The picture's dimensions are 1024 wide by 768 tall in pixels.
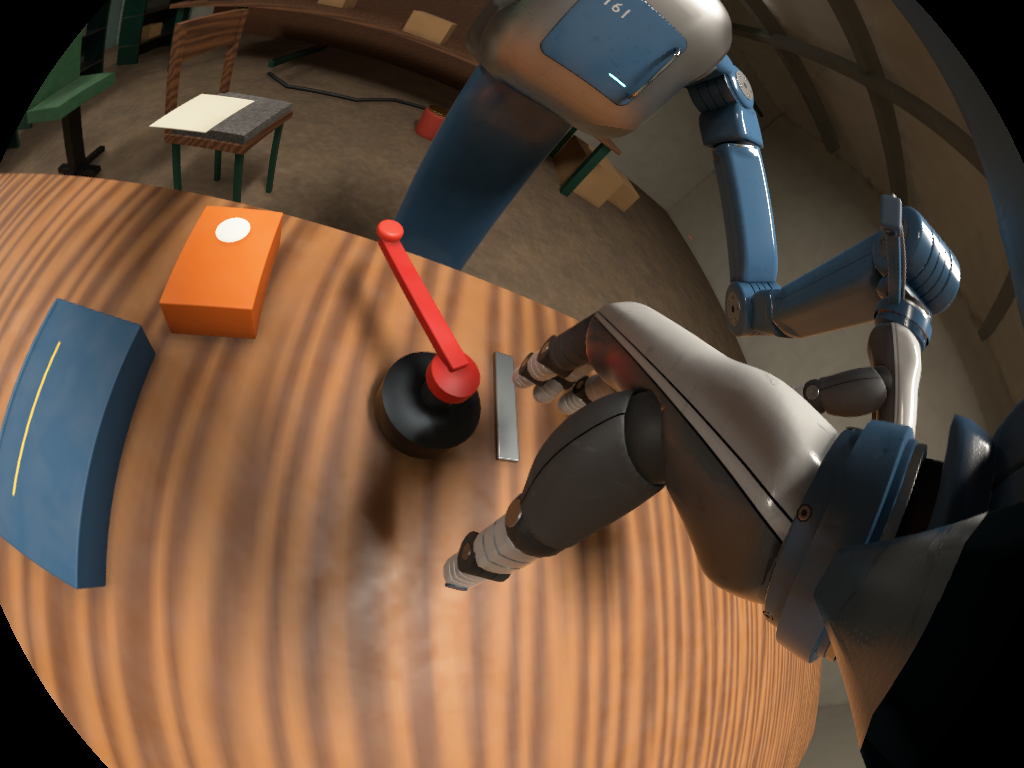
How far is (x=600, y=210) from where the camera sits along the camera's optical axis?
3692 millimetres

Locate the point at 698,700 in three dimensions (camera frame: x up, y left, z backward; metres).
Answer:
(-0.557, -0.328, -0.335)

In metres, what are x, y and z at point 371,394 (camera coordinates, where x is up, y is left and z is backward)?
(-0.010, 0.139, -0.313)

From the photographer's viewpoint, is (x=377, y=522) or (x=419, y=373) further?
(x=419, y=373)

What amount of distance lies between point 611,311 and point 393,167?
7.914 feet

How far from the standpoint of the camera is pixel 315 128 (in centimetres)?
163.8

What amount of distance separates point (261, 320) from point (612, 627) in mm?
536

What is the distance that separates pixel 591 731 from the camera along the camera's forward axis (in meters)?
0.24

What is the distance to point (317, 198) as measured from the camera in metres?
1.41

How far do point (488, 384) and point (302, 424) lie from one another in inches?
8.51

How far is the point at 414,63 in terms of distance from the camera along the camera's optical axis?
3098 mm

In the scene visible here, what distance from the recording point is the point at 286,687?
0.14 m

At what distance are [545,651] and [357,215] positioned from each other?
192.4 centimetres

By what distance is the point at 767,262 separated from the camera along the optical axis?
0.48m

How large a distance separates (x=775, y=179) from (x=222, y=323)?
319.24 inches

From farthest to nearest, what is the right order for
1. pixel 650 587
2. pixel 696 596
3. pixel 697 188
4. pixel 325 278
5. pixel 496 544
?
pixel 697 188, pixel 696 596, pixel 650 587, pixel 325 278, pixel 496 544

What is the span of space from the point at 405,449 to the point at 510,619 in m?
0.20

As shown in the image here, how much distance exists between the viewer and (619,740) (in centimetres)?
24.7

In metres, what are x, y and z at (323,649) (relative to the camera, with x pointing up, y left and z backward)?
(-0.215, 0.153, -0.181)

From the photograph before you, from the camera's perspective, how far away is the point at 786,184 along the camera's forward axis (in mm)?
4200

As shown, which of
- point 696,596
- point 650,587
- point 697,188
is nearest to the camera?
point 650,587

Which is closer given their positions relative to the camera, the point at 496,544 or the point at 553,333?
the point at 496,544

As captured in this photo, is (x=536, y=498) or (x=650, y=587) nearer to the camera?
(x=536, y=498)
